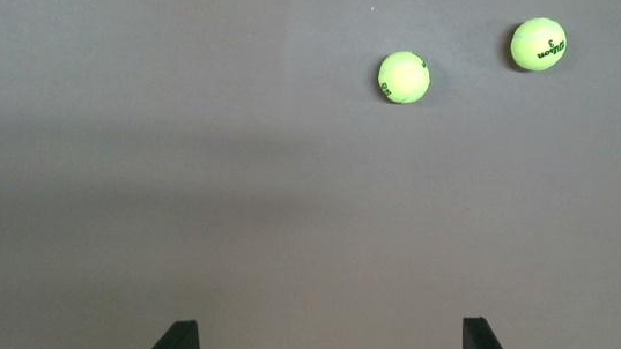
### Tell me how wide the yellow-green tennis ball at (539, 39) is.
67mm.

